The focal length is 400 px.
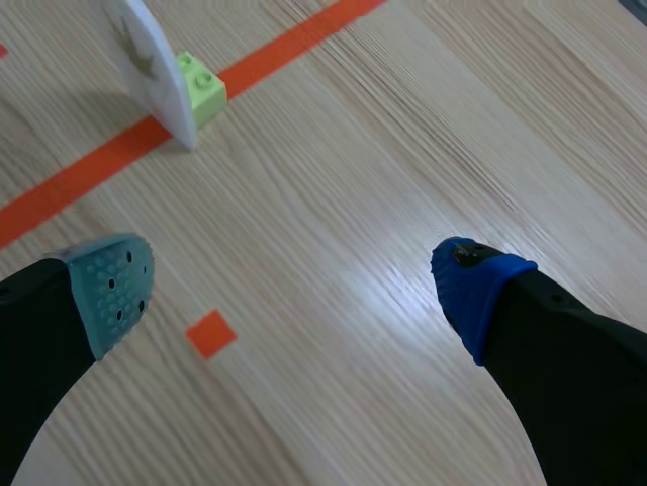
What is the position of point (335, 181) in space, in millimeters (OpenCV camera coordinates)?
(3, -37, 245)

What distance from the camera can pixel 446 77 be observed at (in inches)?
10.89

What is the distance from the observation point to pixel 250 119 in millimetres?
248

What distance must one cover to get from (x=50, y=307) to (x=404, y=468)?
0.19m

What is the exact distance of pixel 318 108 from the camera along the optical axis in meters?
0.26

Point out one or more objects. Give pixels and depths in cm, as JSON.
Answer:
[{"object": "green block", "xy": [200, 85], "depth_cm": 22.4}]

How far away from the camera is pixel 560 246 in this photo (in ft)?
0.84

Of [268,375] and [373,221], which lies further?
[373,221]

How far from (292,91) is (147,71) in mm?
94

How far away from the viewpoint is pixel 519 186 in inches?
10.31

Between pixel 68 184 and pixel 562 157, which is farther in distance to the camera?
pixel 562 157

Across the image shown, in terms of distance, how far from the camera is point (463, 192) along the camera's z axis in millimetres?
255

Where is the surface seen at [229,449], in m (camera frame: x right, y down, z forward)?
(-0.051, 0.106, 0.199)

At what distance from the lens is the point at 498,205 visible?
25.6 centimetres

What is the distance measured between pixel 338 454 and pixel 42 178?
0.730 ft

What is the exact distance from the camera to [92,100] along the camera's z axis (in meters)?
0.24

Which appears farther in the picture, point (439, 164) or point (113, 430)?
point (439, 164)

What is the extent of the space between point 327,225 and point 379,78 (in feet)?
0.37
